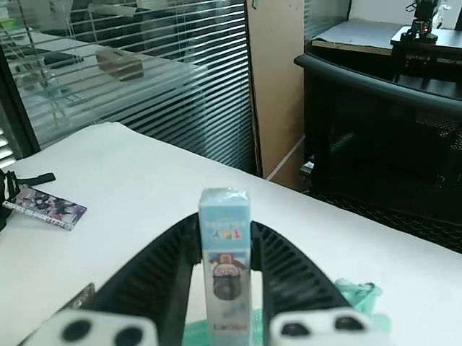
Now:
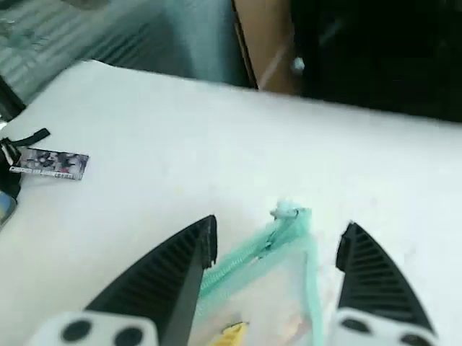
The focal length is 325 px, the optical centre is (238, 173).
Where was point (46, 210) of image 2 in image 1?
[25, 254]
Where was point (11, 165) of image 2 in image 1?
[5, 199]
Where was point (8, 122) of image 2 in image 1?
[16, 161]
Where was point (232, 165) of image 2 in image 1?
hidden
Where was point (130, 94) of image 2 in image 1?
[143, 158]
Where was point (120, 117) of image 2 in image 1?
[128, 177]
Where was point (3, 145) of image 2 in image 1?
[6, 178]
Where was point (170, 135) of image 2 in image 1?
[174, 201]
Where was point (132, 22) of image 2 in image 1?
[160, 99]
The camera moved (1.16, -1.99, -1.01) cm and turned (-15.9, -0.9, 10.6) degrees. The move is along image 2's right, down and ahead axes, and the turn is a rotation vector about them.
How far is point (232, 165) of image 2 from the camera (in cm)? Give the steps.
In image 1: hidden, so can't triangulate
Estimated depth ≈ 48.0 cm
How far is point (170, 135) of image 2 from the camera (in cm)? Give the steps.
In image 1: (174, 201)
Lens distortion: small
With the camera's turn undone = (174, 201) rotated by (15.9, 0.9, -10.6) degrees = (177, 122)
Shift in y = 122 − 135 = -13 px
Pixels from centre = 122 − 173 = -51 px
Depth = (focal length × move down − pixels from centre × move ahead) / shift = (325 × (-1.99) − (-51) × (-1.01)) / (-13) = (-646.75 − 51.51) / (-13) = -698.26 / (-13) = 53.7 cm
